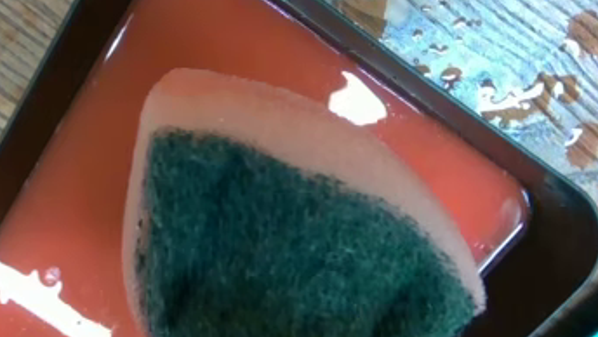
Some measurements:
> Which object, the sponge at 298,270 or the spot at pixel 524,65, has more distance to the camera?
The spot at pixel 524,65.
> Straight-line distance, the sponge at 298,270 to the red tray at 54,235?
Around 17.7 cm.
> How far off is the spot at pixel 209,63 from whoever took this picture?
Around 21.0 cm.
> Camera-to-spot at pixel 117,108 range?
Around 21.1 cm.
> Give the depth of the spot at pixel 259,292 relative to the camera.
Around 7.5 cm.
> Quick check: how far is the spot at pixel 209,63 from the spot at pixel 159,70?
Around 1.9 cm.
